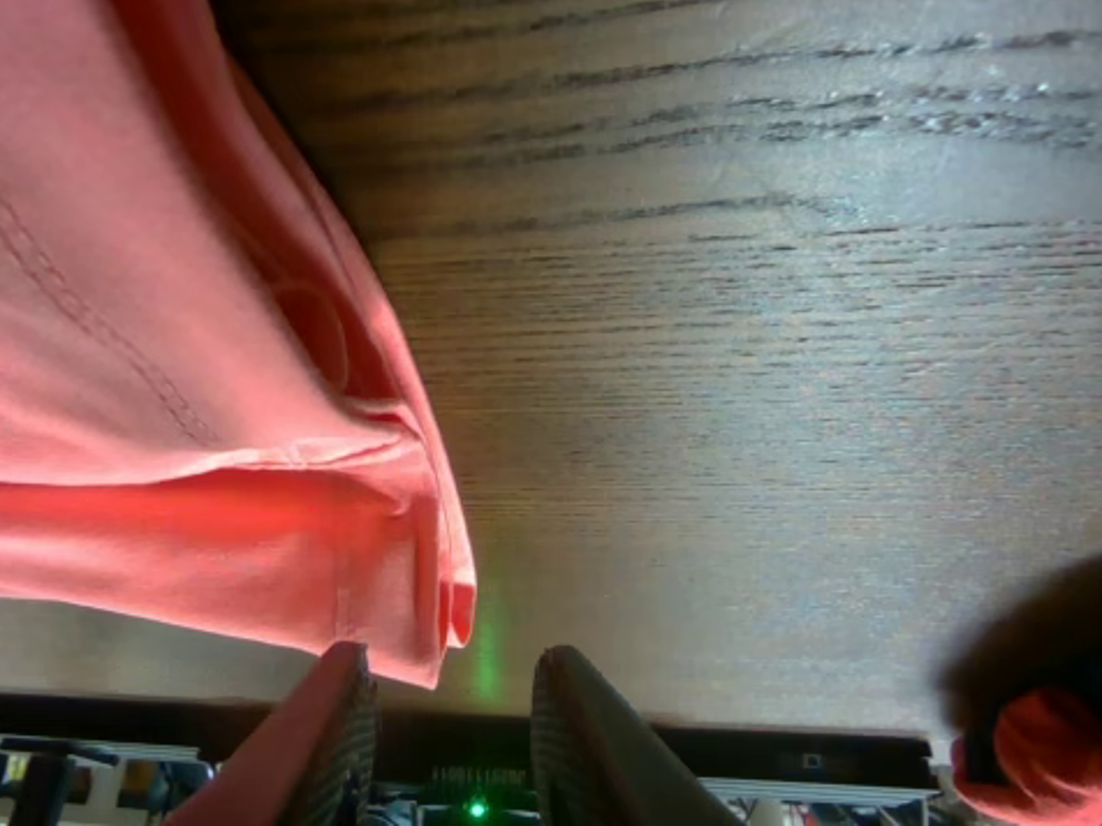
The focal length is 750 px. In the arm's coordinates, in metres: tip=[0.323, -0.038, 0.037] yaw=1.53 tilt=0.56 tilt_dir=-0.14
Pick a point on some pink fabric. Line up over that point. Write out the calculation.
Pink fabric: pixel (72, 396)
Where the gripper would land: (468, 379)
Gap right in the image ≈ -0.052 m
Gap up in the image ≈ 0.017 m, after correcting for the viewing angle (in raw pixels, the point is below the landing spot)
Image right, in the arm's axes = (cos(yaw), sin(yaw)) = (cos(1.53), sin(1.53)) = (0.041, 0.999)
Image up, in the arm's axes = (-sin(yaw), cos(yaw)) = (-0.999, 0.041)
Move = gap right × image right + gap up × image up = -0.052 × (0.041, 0.999) + 0.017 × (-0.999, 0.041) = (-0.019, -0.051) m
Goal = tip + move = (0.323, -0.038) + (-0.019, -0.051) = (0.304, -0.089) m
Length of the move = √((-0.019)² + (-0.051)²) = 0.054 m
Already lined up (within 0.02 m)? 0.054 ≥ 0.02, so no
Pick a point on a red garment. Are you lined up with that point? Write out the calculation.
Red garment: pixel (1070, 787)
Where the gripper would land: (468, 379)
Gap right in the image ≈ 0.154 m
Gap up in the image ≈ -0.109 m
Image right, in the arm's axes = (cos(yaw), sin(yaw)) = (cos(1.53), sin(1.53)) = (0.041, 0.999)
Image up, in the arm's axes = (-sin(yaw), cos(yaw)) = (-0.999, 0.041)
Move = gap right × image right + gap up × image up = 0.154 × (0.041, 0.999) + (-0.109) × (-0.999, 0.041) = (0.115, 0.149) m
Goal = tip + move = (0.323, -0.038) + (0.115, 0.149) = (0.438, 0.111) m
Length of the move = √(0.115² + 0.149²) = 0.188 m
Lined up (within 0.02 m)? 0.188 ≥ 0.02, so no
